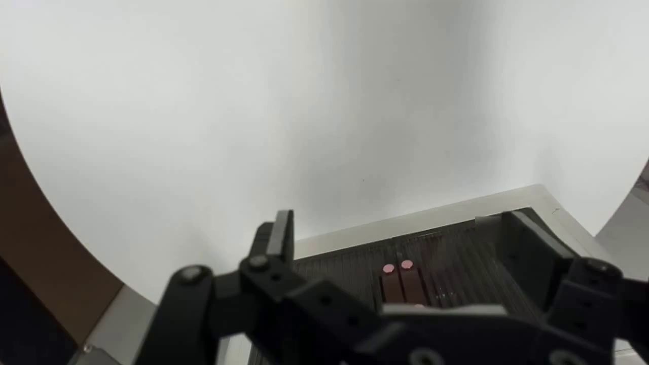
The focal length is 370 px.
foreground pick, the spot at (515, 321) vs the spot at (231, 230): spot at (515, 321)
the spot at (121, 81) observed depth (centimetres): 50.2
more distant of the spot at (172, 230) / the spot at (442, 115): spot at (172, 230)
